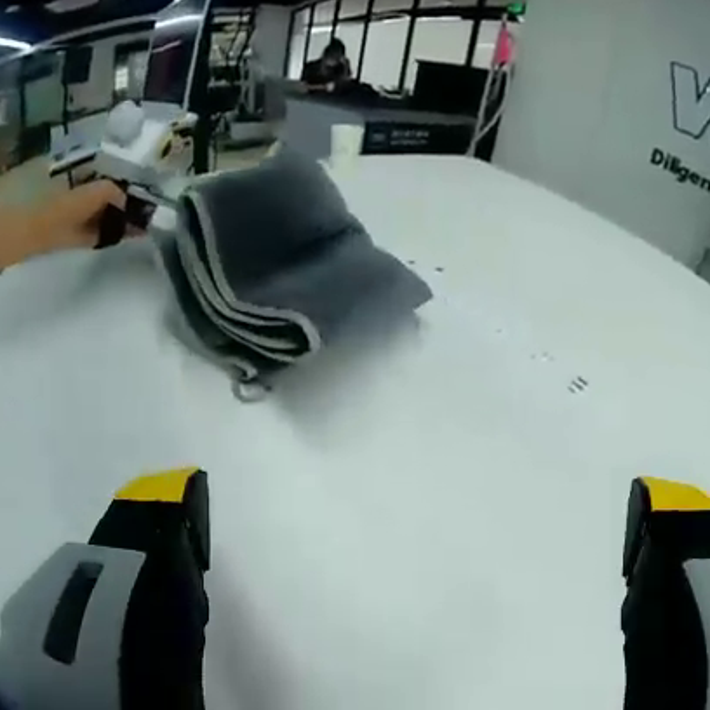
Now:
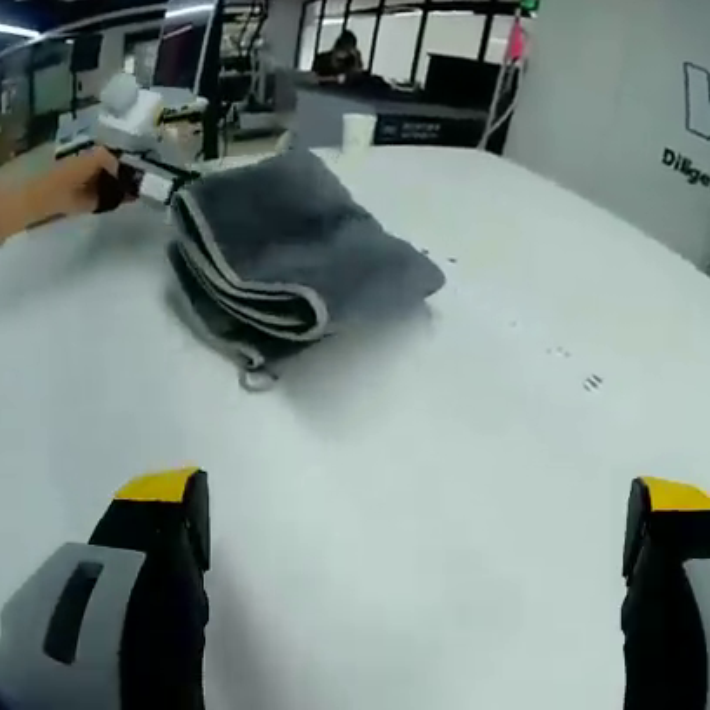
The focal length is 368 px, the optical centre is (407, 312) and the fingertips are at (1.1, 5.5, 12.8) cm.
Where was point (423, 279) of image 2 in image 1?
[410, 292]
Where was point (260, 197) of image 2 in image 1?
[253, 212]
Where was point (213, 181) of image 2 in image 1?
[206, 196]
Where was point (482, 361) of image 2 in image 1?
[470, 368]
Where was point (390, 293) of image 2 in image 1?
[379, 306]
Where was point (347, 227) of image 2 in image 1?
[337, 240]
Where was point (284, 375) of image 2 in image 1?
[277, 386]
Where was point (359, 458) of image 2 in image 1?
[351, 467]
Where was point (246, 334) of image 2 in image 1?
[240, 350]
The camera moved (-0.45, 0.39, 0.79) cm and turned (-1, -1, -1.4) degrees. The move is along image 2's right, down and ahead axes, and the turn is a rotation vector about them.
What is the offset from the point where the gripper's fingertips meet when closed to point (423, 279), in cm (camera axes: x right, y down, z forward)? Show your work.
In image 1: (410, 292)
Lens distortion: small
With the camera's turn undone = (410, 292) rotated by (1, 1, 1.4) degrees = (417, 286)
Disparity in y = 286 - 279 = 7 px, too small to triangulate
Depth by eye: about 29.4 cm
Right of the camera = (x - centre x) * depth / focal length = (423 - 407) * 29.4 / 368 = 1.3 cm
Down from the camera = (y - centre y) * depth / focal length = (279 - 312) * 29.4 / 368 = -2.6 cm
Offset = (right, down, depth) - fingertips = (1.3, -2.6, 29.4) - (1.1, 5.5, 12.8) = (0.2, -8.1, 16.6) cm
Between the fingers? no
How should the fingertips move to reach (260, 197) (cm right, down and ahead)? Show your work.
In image 1: (253, 212)
Lens distortion: too large to triangulate
Depth by eye: about 27.3 cm
Right of the camera: about -12.0 cm
Down from the camera: about -9.4 cm
Offset = (right, down, depth) - fingertips = (-12.0, -9.4, 27.3) - (1.1, 5.5, 12.8) = (-13.1, -14.9, 14.5) cm
Between the fingers? no
